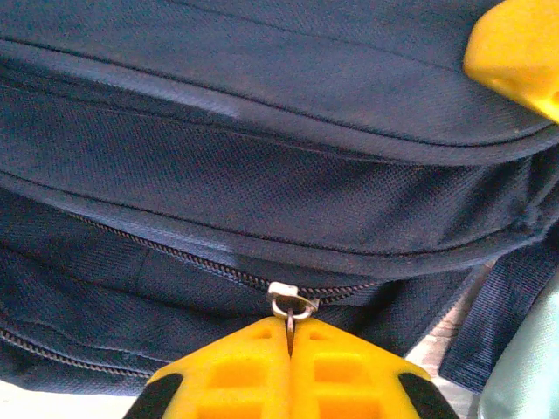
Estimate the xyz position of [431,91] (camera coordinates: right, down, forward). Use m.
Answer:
(0.037, -0.028, 0.082)

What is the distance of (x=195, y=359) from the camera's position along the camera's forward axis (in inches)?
2.73

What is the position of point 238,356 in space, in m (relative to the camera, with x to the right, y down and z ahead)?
(-0.008, 0.031, 0.071)

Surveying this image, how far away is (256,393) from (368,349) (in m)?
0.026

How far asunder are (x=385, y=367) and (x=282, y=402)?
0.022 metres

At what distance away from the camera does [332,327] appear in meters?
0.083

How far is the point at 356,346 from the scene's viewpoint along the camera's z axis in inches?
2.87

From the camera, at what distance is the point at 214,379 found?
0.066m

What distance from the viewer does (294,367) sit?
0.065 meters

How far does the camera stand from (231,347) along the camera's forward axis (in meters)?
0.074

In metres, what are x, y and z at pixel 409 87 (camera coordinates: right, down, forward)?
(0.032, -0.029, 0.082)

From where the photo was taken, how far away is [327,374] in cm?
7.1

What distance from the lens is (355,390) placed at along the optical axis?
0.058 metres

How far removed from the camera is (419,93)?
0.267 ft
